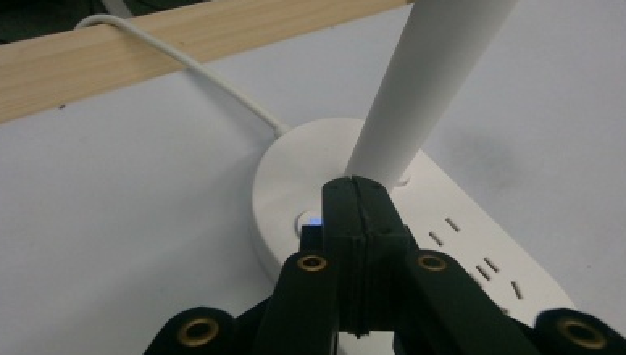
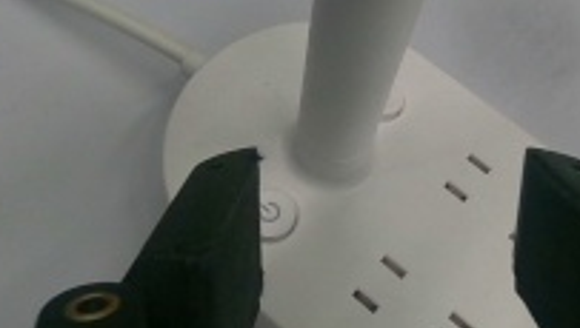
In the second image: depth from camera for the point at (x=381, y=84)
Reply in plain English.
Along the camera's viewing axis, the point at (x=381, y=84) is 14.0 cm out.

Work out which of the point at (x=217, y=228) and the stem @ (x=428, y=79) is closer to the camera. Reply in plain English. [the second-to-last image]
Of the two, the point at (x=217, y=228) and the stem @ (x=428, y=79), the one nearest the camera is the stem @ (x=428, y=79).

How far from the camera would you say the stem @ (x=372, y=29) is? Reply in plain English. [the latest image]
The stem @ (x=372, y=29) is at a depth of 12.1 cm.

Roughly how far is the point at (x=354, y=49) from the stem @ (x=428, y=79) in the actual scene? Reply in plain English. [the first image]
The stem @ (x=428, y=79) lies at a distance from the point at (x=354, y=49) of about 19.2 cm.

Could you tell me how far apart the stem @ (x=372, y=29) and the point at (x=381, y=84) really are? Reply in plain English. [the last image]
The stem @ (x=372, y=29) and the point at (x=381, y=84) are 2.2 cm apart.

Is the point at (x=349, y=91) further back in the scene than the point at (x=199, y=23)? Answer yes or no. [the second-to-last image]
No.

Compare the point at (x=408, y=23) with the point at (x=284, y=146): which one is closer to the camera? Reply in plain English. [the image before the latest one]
Of the two, the point at (x=408, y=23) and the point at (x=284, y=146), the one nearest the camera is the point at (x=408, y=23).

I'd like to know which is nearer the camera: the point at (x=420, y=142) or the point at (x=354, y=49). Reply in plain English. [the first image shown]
Between the point at (x=420, y=142) and the point at (x=354, y=49), the one closer to the camera is the point at (x=420, y=142).

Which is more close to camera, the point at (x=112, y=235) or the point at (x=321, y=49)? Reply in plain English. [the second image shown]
In the comparison between the point at (x=112, y=235) and the point at (x=321, y=49), the closer to the camera is the point at (x=321, y=49).

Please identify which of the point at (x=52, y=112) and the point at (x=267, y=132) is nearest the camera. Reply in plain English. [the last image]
Of the point at (x=52, y=112) and the point at (x=267, y=132), the lower depth value goes to the point at (x=267, y=132).

